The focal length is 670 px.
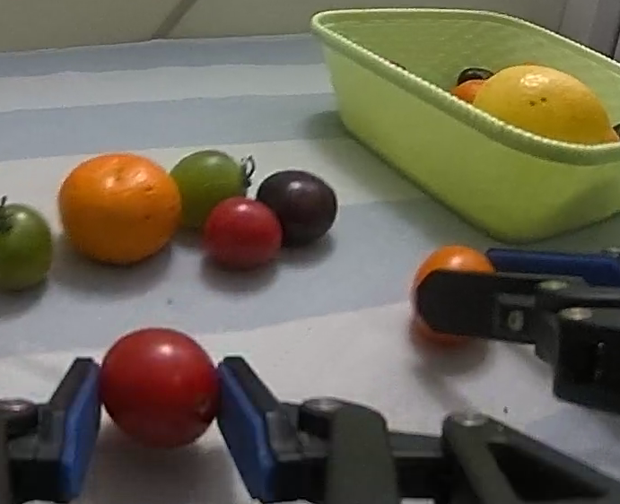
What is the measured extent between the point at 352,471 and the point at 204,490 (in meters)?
0.08

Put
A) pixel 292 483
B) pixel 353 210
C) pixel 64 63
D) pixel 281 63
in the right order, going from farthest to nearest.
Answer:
pixel 281 63 > pixel 64 63 > pixel 353 210 > pixel 292 483

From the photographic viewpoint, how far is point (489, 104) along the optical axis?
10.74 inches

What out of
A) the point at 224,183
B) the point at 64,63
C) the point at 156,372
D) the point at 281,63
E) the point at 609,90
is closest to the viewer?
the point at 156,372

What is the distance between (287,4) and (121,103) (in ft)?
0.72

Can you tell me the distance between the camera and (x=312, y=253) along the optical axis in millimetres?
251

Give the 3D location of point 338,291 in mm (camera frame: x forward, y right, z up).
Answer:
(235, 10, -14)

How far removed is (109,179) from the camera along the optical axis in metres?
0.21

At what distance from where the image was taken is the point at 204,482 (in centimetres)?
16.2

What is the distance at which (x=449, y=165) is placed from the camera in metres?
0.27

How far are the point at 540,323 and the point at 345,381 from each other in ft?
0.21

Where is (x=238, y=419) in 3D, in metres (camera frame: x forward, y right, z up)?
(0.130, -0.013, -0.033)

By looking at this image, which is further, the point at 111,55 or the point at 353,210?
the point at 111,55

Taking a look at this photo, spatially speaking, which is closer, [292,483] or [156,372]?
[292,483]

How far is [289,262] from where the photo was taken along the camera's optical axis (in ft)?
0.80

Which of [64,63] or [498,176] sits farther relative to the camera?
[64,63]

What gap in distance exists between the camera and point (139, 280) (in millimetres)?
221

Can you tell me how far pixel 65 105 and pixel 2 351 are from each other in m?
0.19

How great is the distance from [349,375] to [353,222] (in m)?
0.08

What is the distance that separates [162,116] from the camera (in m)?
0.34

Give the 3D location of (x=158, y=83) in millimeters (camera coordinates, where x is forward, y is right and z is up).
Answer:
(376, -87, 98)

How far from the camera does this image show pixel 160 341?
143mm

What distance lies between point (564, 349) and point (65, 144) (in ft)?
0.79
